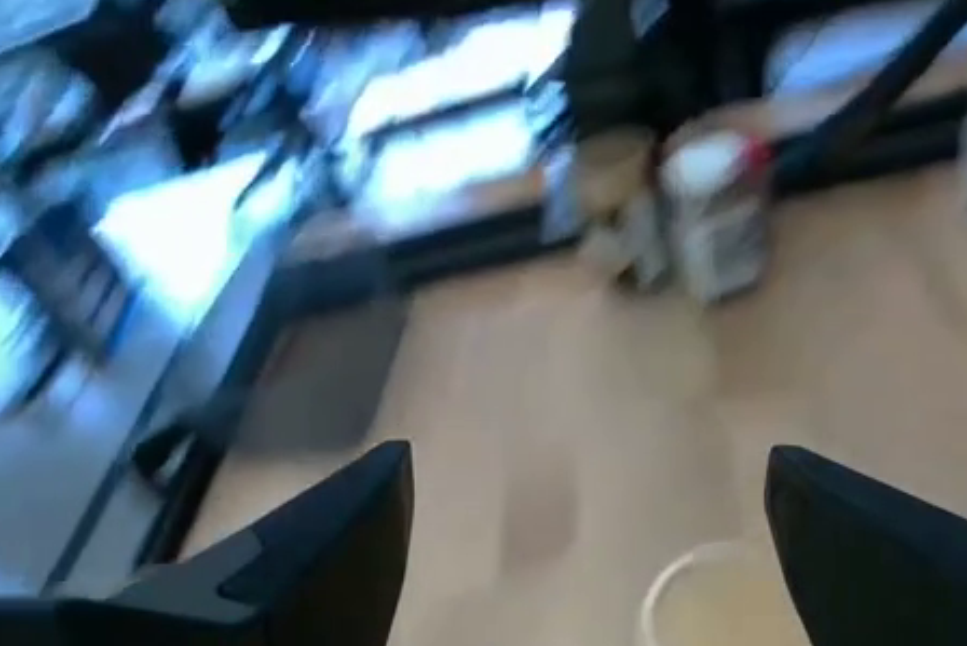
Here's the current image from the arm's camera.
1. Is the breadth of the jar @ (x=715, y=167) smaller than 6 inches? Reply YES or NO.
YES
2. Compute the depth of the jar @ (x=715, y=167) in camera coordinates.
17.6 inches
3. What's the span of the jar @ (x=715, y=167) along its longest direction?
4.4 inches
